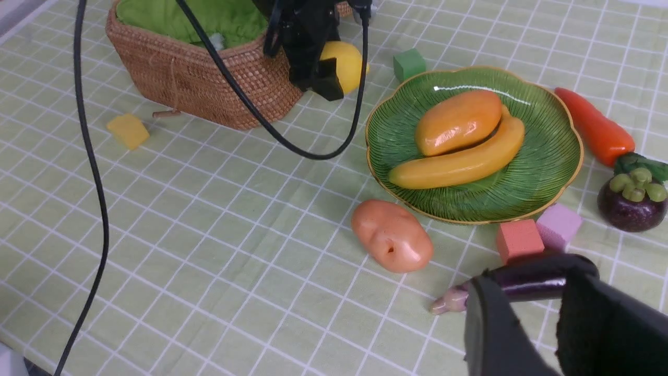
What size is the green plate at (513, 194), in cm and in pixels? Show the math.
True size ≈ 24.7 cm
Edge pixels: (367, 157), (578, 134)
Size in the image = √((578 − 367)² + (157 − 134)²) = 212 px
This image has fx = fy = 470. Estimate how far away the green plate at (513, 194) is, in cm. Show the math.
Distance from the camera = focal length × true size / size in the image = 470 × 24.7 / 212 = 54.8 cm
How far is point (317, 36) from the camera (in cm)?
50.4
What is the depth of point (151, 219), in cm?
60.1
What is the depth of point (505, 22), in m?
0.751
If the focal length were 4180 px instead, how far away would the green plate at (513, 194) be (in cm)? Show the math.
Distance from the camera = focal length × true size / size in the image = 4180 × 24.7 / 212 = 487.0 cm
